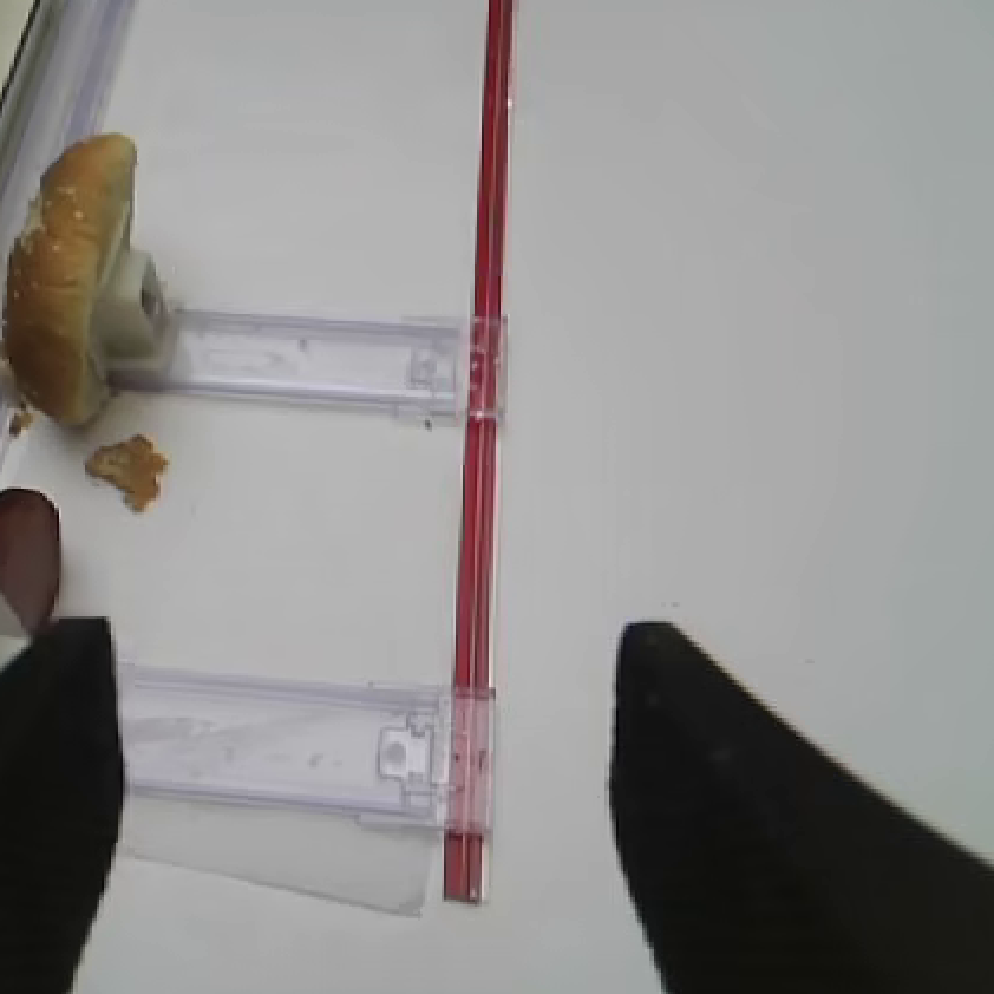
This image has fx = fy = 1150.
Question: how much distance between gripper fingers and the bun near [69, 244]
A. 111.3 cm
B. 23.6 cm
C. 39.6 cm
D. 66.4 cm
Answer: B.

